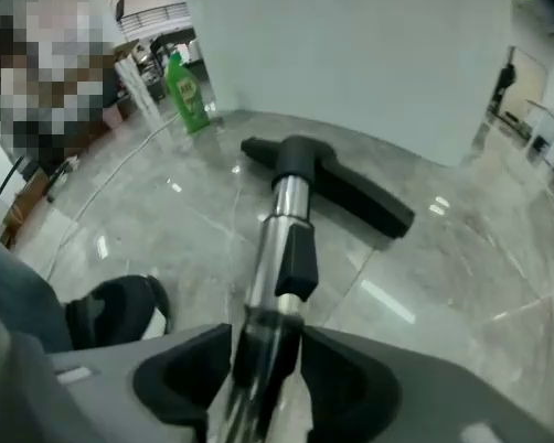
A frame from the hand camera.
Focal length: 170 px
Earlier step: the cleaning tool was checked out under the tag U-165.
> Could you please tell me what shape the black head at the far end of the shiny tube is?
It is a long, narrow bar set crosswise to the tube, making a rough T shape.
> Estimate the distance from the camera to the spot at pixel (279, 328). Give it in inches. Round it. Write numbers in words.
Three inches.
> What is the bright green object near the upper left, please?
A green plastic bottle
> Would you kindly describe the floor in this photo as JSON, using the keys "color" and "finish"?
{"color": "grey", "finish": "shiny"}
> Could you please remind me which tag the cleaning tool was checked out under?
The cleaning tool was checked out under the tag U-165.
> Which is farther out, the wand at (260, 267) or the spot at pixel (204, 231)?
The spot at pixel (204, 231).
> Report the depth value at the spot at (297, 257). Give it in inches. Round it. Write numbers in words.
Four inches.
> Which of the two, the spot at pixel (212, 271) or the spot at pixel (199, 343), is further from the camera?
The spot at pixel (212, 271).
